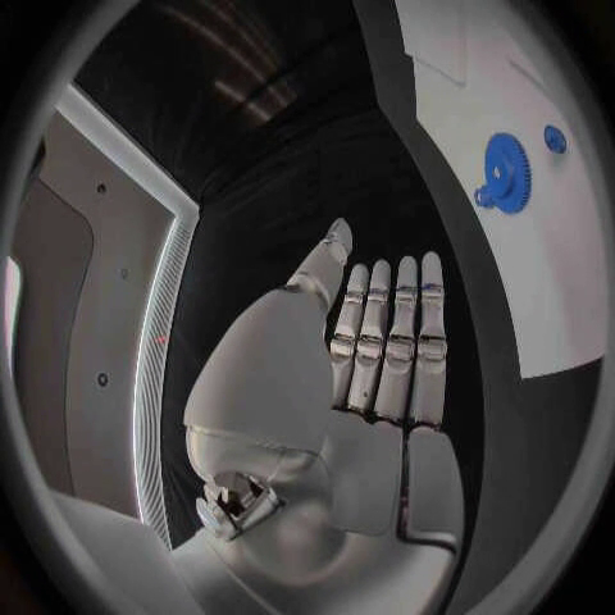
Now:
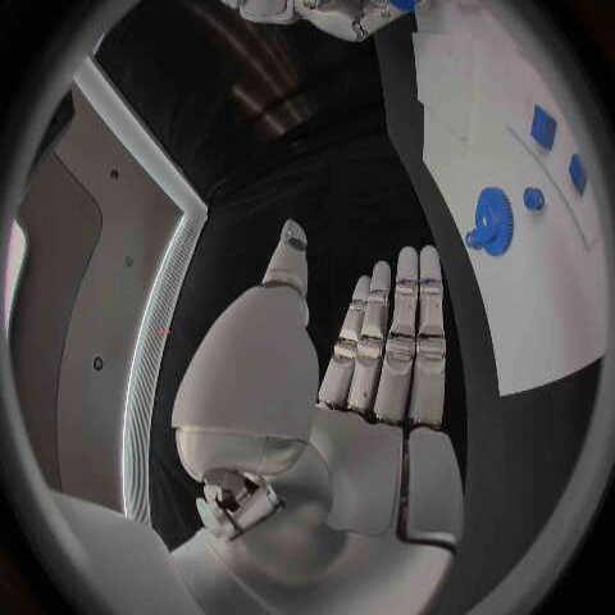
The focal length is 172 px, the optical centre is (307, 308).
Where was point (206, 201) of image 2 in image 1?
[197, 201]
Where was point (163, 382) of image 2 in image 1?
[168, 387]
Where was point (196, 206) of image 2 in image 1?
[187, 208]
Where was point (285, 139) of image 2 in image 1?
[271, 125]
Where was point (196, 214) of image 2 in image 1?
[188, 215]
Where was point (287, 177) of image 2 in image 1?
[277, 164]
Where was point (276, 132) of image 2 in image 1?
[261, 120]
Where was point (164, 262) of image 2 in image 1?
[159, 268]
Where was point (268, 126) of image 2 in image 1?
[253, 114]
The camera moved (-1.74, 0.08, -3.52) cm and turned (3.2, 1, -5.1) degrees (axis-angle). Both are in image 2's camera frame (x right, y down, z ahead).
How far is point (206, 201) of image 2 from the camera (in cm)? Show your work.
Match in image 1: (197, 201)
Lens distortion: too large to triangulate
Depth ~ 160.1 cm
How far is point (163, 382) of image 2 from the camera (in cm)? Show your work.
Match in image 1: (168, 387)
Lens distortion: too large to triangulate
Depth ~ 107.3 cm
